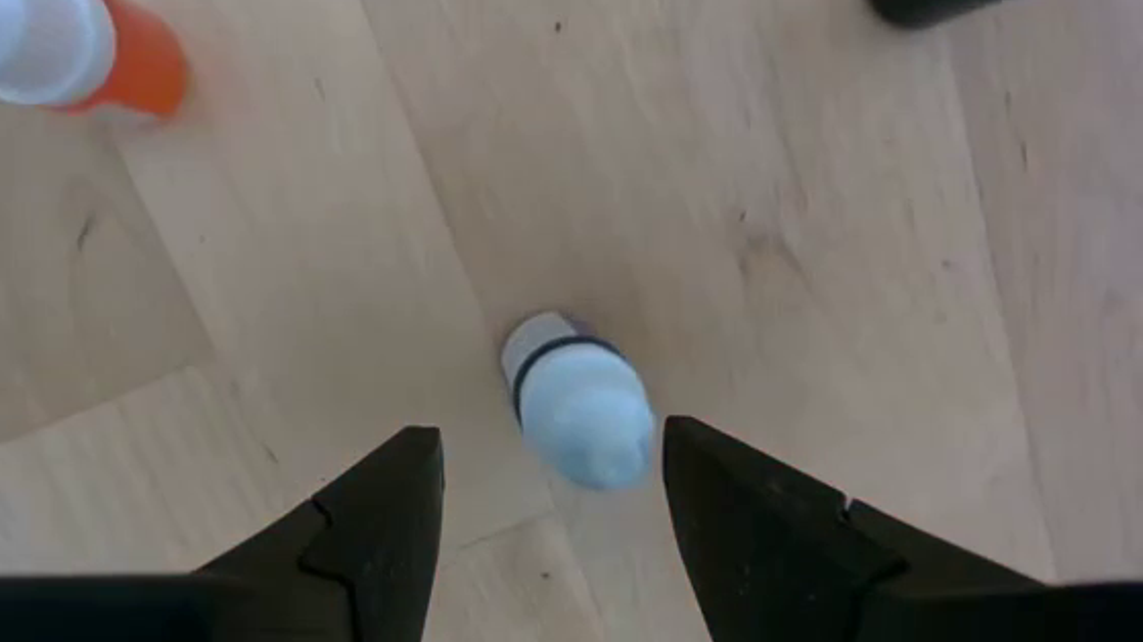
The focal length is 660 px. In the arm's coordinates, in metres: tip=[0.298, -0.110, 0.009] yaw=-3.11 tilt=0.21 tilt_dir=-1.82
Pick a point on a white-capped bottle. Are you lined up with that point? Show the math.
White-capped bottle: at (579, 401)
Going straight down, the gripper lands at: (555, 442)
Gap right in the image ≈ -0.001 m
Gap up in the image ≈ 0.014 m
Image right, in the arm's axes = (cos(yaw), sin(yaw)) = (cos(-3.11), sin(-3.11)) = (-1.000, -0.032)
Image up, in the arm's axes = (-sin(yaw), cos(yaw)) = (0.032, -1.000)
Move = gap right × image right + gap up × image up = -0.001 × (-1.000, -0.032) + 0.014 × (0.032, -1.000) = (0.001, -0.014) m
New position = tip + move = (0.298, -0.110) + (0.001, -0.014) = (0.299, -0.124) m
Distance to move = √(0.001² + (-0.014)²) = 0.014 m
Lined up (within 0.02 m)? 0.014 < 0.02, so yes
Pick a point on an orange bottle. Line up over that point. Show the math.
Orange bottle: at (39, 39)
Going straight down, the gripper lands at: (555, 442)
Gap right in the image ≈ -0.061 m
Gap up in the image ≈ 0.056 m
Image right, in the arm's axes = (cos(yaw), sin(yaw)) = (cos(-3.11), sin(-3.11)) = (-1.000, -0.032)
Image up, in the arm's axes = (-sin(yaw), cos(yaw)) = (0.032, -1.000)
Move = gap right × image right + gap up × image up = -0.061 × (-1.000, -0.032) + 0.056 × (0.032, -1.000) = (0.063, -0.054) m
New position = tip + move = (0.298, -0.110) + (0.063, -0.054) = (0.361, -0.164) m
Distance to move = √(0.063² + (-0.054)²) = 0.083 m
Already lined up (within 0.02 m)? 0.083 ≥ 0.02, so no
